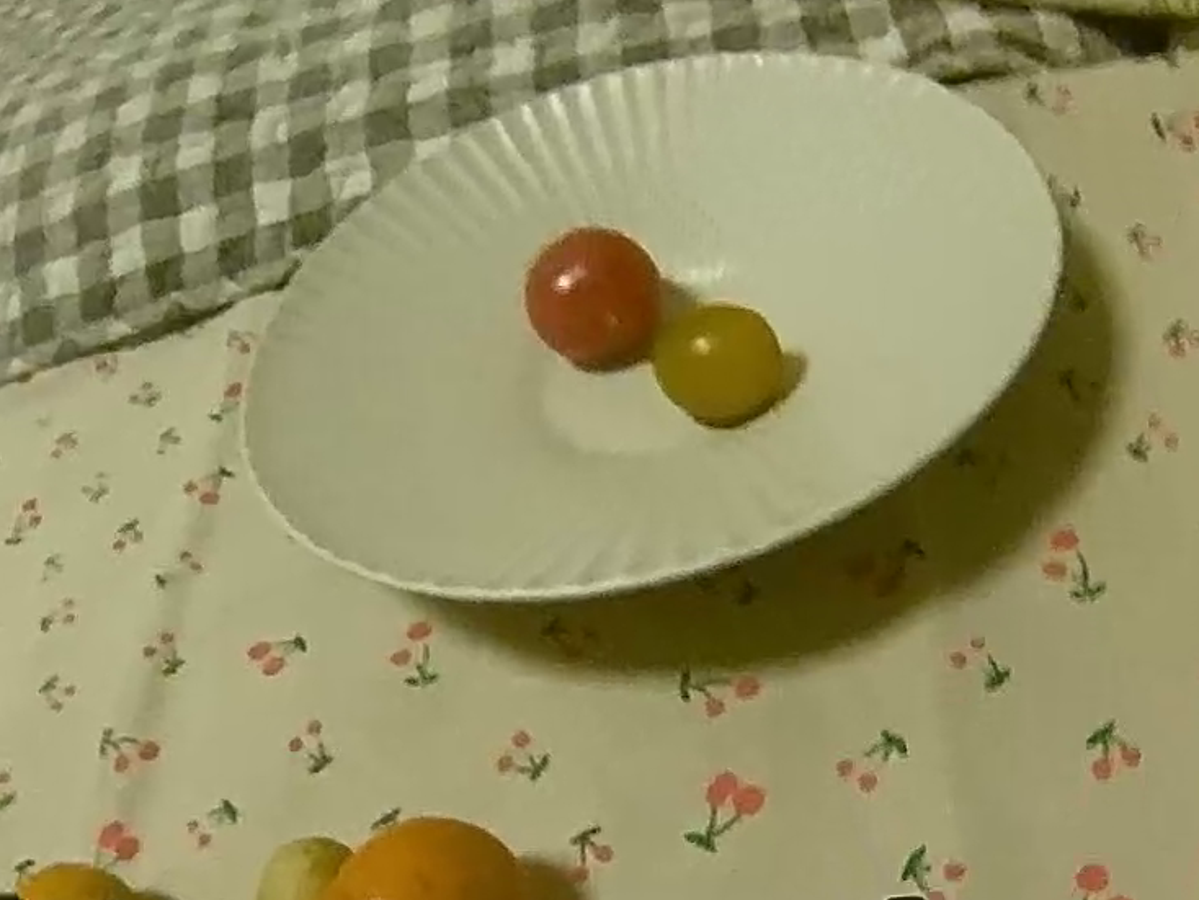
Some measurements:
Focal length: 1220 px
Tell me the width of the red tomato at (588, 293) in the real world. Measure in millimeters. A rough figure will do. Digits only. 36
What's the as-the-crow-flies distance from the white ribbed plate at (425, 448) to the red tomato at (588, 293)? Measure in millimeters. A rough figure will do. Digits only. 59
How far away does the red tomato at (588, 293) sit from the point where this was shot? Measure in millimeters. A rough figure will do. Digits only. 309
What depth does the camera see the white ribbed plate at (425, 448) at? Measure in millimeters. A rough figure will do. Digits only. 310
